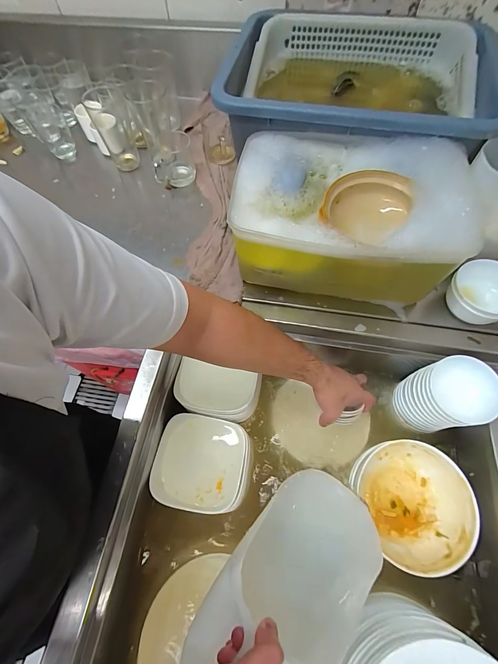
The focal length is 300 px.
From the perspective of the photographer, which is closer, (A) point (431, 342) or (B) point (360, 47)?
(A) point (431, 342)

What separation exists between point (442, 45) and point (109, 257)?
855 millimetres

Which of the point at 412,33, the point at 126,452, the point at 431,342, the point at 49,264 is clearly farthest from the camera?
the point at 412,33

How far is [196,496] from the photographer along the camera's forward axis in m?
0.51

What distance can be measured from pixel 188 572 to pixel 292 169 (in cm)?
70.9

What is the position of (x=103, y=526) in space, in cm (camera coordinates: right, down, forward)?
(-20.3, 27.1, 41.8)

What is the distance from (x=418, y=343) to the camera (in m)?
0.52

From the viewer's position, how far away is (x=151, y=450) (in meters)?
0.52

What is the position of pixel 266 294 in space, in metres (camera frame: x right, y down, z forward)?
(0.033, -0.071, 0.568)

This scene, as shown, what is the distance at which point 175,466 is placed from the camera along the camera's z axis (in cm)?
52.4

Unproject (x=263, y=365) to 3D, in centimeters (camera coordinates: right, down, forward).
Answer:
(2.1, 4.7, 41.9)

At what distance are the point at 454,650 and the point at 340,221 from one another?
58.6cm

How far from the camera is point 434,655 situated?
13.42 inches

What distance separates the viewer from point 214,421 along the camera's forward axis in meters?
0.56

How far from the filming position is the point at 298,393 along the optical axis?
0.62 m

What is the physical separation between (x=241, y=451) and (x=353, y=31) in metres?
0.90

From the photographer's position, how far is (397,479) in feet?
1.79

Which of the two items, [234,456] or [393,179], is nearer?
[393,179]

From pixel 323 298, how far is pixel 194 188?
16.23 inches

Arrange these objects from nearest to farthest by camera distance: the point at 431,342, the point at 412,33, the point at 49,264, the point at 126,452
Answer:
the point at 49,264 → the point at 126,452 → the point at 431,342 → the point at 412,33

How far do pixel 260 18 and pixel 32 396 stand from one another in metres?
0.89

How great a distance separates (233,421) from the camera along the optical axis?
1.847ft
